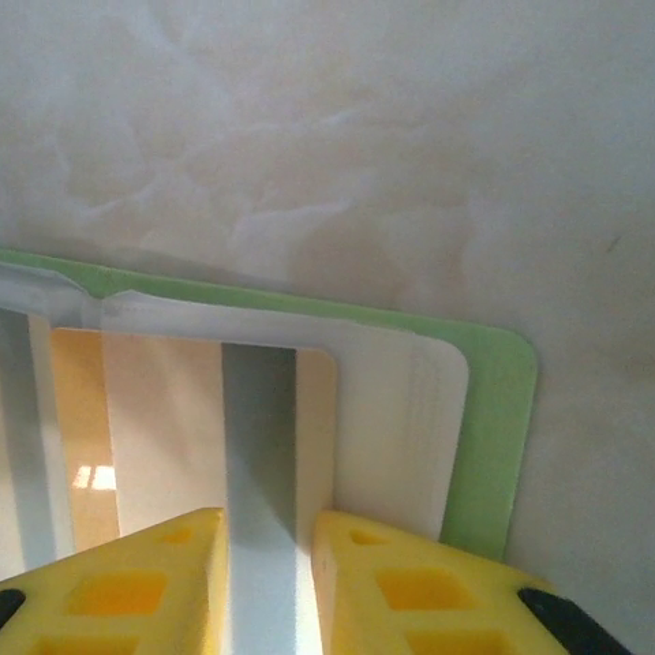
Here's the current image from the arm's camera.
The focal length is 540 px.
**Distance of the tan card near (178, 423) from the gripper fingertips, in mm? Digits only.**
27

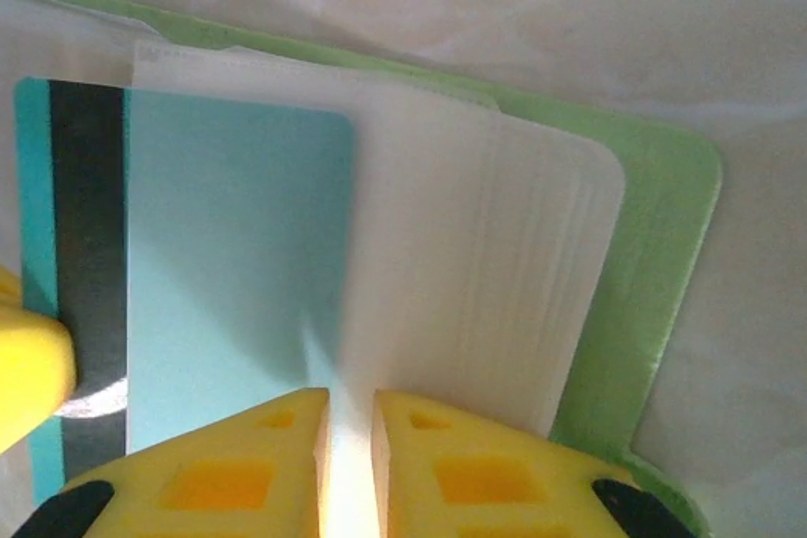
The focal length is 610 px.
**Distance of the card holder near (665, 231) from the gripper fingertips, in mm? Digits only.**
52

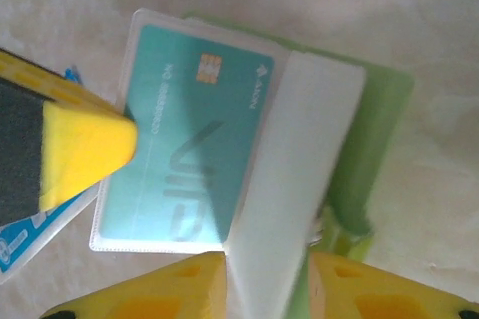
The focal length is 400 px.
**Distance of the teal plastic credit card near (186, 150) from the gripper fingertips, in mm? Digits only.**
75

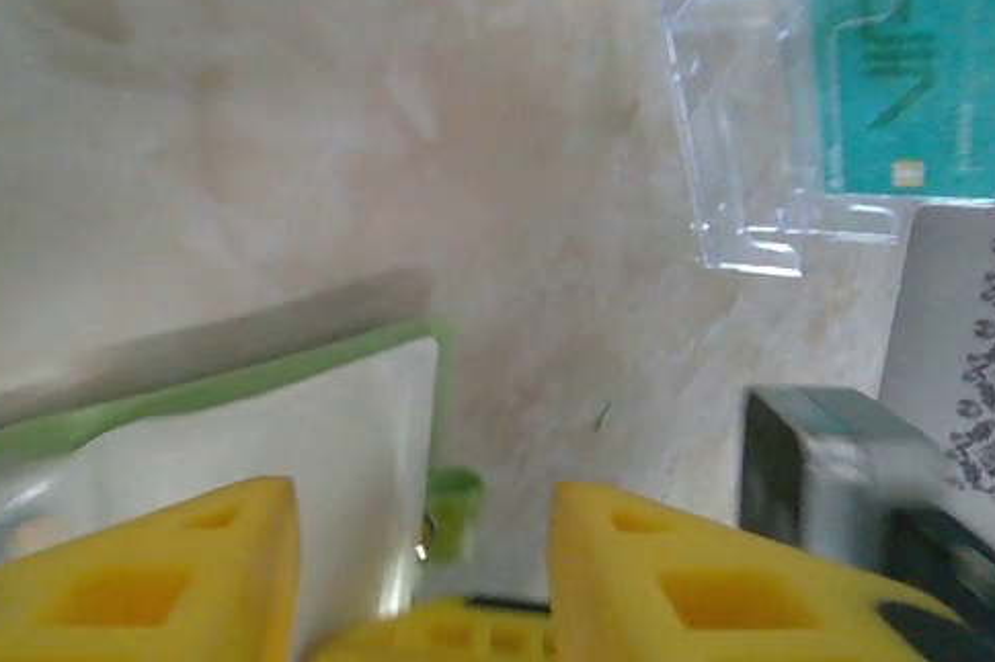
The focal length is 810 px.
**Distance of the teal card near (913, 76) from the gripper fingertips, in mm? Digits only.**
226

